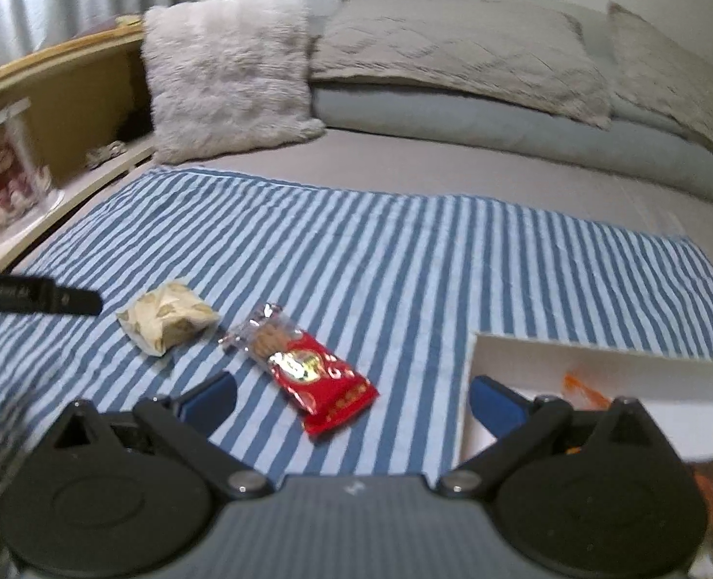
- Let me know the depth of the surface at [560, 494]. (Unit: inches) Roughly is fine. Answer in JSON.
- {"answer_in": 2}
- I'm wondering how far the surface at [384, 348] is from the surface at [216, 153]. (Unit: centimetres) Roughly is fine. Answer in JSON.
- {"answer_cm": 59}
